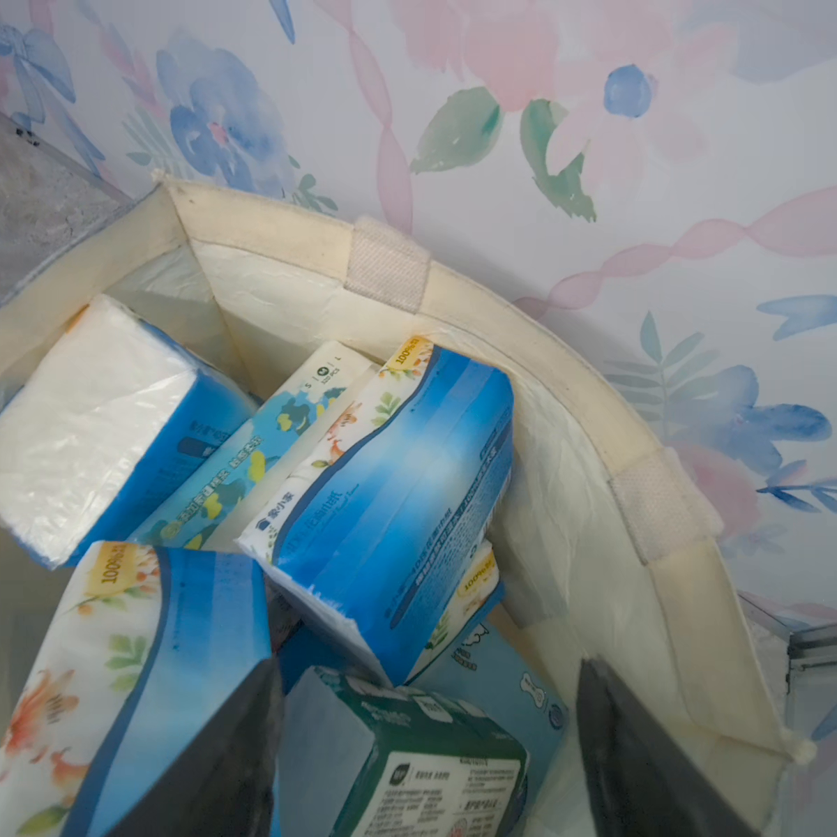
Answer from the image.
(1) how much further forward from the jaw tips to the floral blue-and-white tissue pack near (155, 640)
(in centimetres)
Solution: It's 3.8 cm.
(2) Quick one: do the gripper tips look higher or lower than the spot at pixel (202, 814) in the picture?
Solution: The gripper tips are higher in the picture.
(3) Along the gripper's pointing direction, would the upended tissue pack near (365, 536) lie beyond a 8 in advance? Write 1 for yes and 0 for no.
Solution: 0
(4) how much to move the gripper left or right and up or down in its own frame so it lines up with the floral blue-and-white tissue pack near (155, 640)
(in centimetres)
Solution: Go 8.9 cm left and 3.4 cm down.
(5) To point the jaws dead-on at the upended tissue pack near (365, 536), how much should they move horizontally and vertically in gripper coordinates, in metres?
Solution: Move 0.031 m left and 0.034 m down.
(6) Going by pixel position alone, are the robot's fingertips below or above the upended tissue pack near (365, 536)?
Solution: In the frame, the robot's fingertips are below the upended tissue pack near (365, 536).
